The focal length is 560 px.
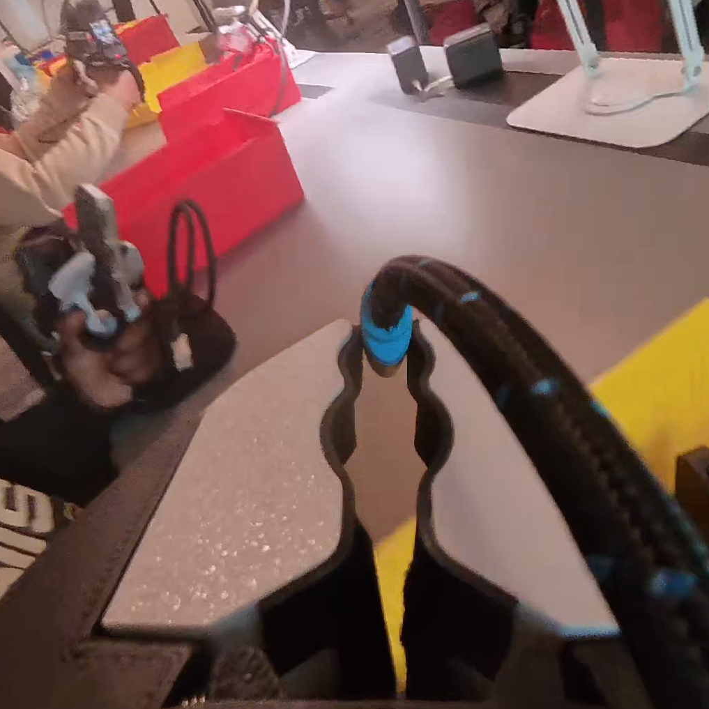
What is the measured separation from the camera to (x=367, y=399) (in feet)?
1.467

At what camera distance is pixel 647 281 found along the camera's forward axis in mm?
412

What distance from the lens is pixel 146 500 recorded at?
8.1 centimetres

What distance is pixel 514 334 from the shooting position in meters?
0.070

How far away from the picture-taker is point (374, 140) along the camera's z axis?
824mm

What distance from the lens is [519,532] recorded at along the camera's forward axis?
74mm

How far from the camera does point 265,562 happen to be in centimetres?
7.1

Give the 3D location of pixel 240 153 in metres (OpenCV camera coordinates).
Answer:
(-0.135, -0.244, 0.693)

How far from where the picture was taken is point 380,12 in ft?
13.974

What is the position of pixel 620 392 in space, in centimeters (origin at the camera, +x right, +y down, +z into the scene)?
(11.9, 1.7, 24.2)

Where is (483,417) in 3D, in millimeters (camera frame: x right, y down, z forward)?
(22, 11, 94)

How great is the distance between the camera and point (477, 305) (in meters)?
0.075
